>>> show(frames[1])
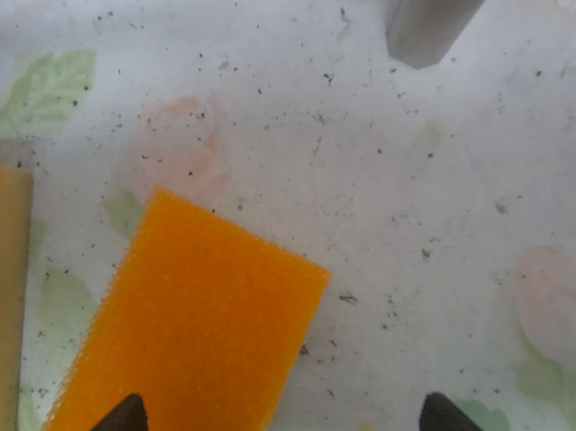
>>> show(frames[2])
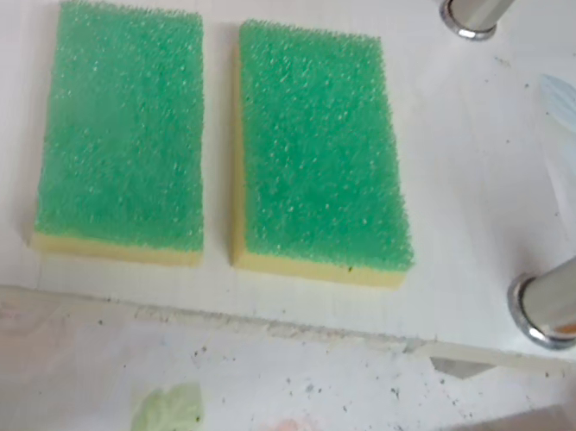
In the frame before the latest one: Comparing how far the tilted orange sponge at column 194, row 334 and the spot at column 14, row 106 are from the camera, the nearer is the tilted orange sponge at column 194, row 334.
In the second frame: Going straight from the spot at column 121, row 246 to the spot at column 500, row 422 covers 21.8 cm.
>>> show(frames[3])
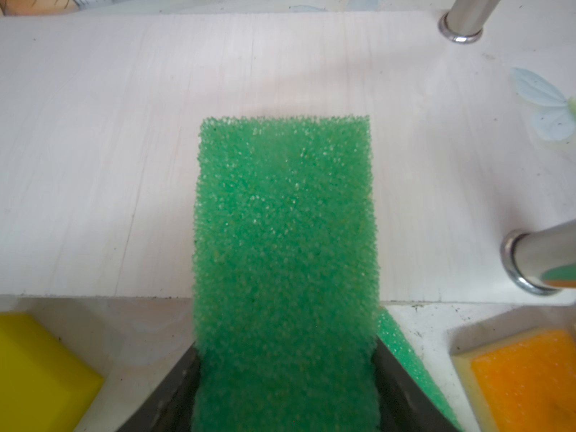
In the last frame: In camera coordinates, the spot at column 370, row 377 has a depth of 7.8 cm.
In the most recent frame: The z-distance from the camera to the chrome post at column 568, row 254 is 10.0 cm.
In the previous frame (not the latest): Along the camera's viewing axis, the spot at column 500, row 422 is 33.6 cm out.
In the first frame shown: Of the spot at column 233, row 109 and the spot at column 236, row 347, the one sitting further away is the spot at column 233, row 109.
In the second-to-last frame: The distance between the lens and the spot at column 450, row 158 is 31.5 cm.
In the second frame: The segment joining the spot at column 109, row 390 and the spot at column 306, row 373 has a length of 10.0 cm.
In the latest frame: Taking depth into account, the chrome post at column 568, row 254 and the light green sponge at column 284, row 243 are 11.8 cm apart.
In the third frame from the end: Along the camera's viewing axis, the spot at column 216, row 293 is 10.5 cm out.
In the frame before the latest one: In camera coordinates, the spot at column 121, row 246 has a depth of 21.7 cm.
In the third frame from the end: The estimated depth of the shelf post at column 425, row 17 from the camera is 10.9 cm.
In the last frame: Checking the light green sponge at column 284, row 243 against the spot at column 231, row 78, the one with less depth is the light green sponge at column 284, row 243.
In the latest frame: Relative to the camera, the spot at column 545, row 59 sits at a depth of 24.8 cm.
